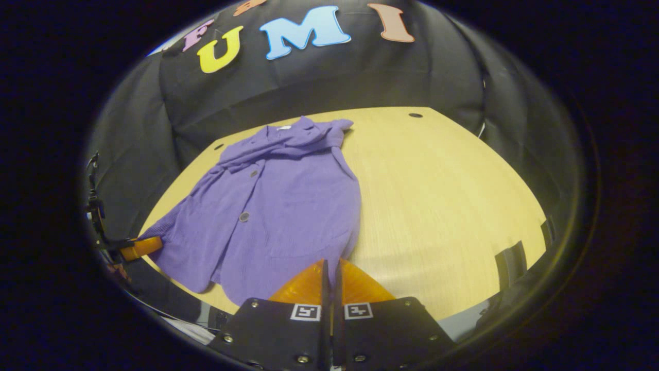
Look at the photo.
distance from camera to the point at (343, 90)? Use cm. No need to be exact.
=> It's 56 centimeters away.
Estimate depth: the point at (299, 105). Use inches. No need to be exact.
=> Somewhere near 24 inches.
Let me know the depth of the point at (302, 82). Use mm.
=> Around 531 millimeters.
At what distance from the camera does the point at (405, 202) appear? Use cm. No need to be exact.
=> 23 centimeters from the camera.
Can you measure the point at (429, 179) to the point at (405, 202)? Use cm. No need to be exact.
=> 8 centimeters or so.
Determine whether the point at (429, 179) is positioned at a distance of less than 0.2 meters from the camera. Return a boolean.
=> False
